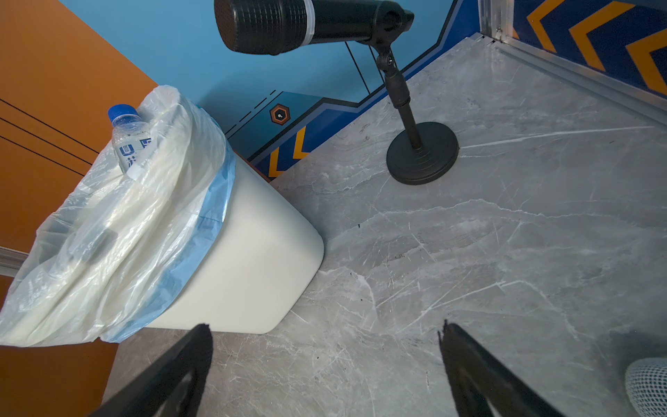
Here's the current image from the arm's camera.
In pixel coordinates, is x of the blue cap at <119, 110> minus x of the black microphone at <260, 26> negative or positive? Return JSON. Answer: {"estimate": "negative"}
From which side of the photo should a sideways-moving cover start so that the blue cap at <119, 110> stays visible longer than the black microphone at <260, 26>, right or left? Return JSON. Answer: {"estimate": "right"}
